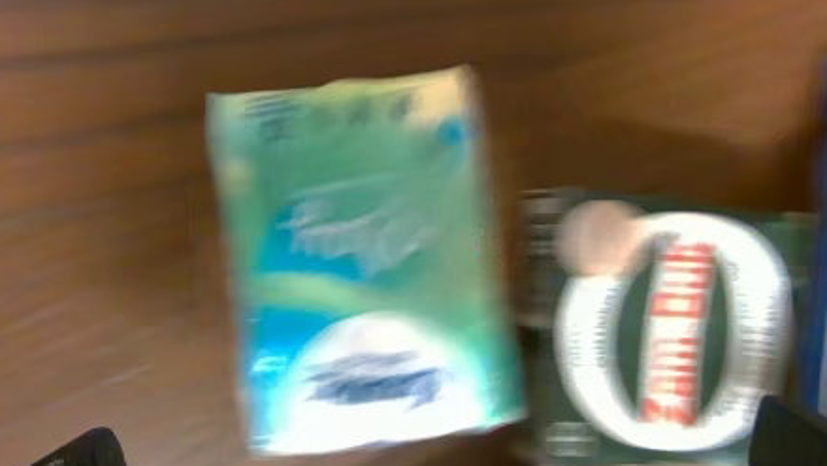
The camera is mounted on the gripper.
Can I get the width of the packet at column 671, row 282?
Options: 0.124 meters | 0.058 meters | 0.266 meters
0.058 meters
